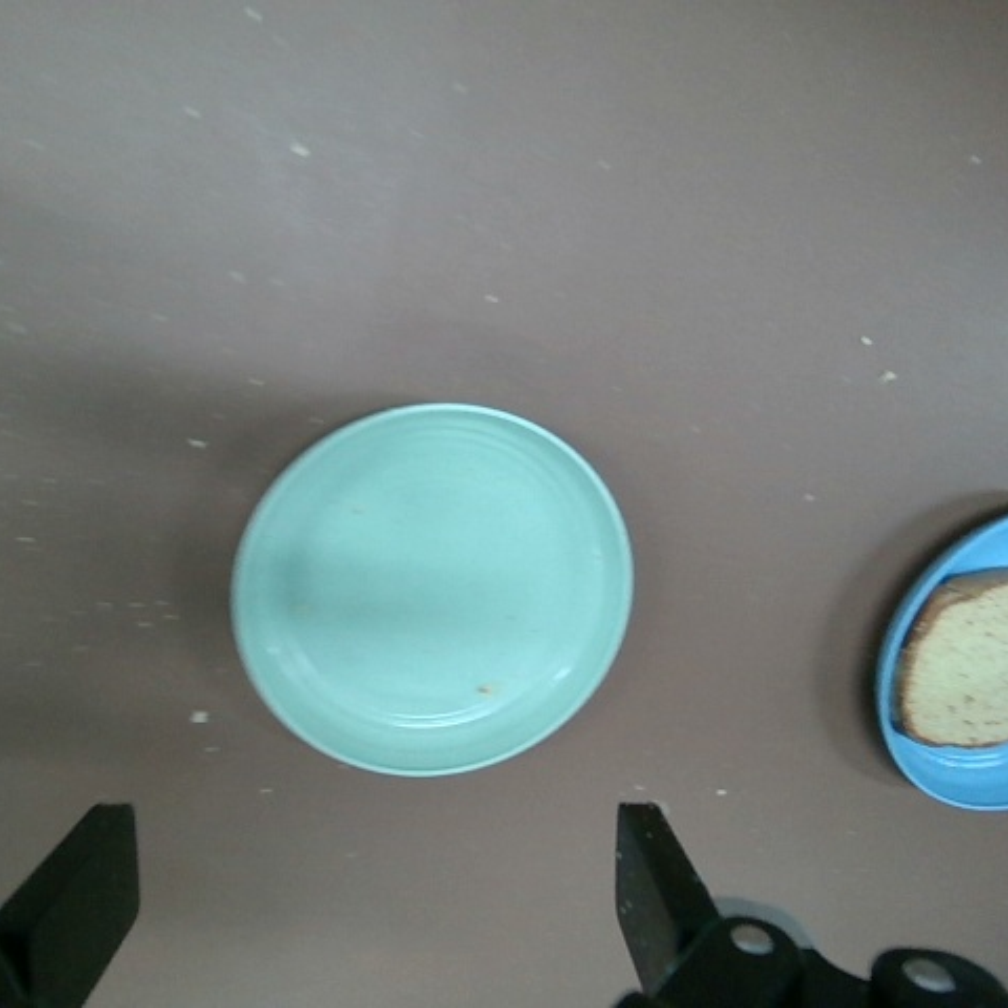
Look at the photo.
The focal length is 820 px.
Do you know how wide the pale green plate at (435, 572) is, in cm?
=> 20.3 cm.
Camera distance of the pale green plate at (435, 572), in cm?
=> 42.3 cm.
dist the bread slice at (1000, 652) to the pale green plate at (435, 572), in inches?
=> 13.4 in.
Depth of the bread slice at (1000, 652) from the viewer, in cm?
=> 47.4 cm.
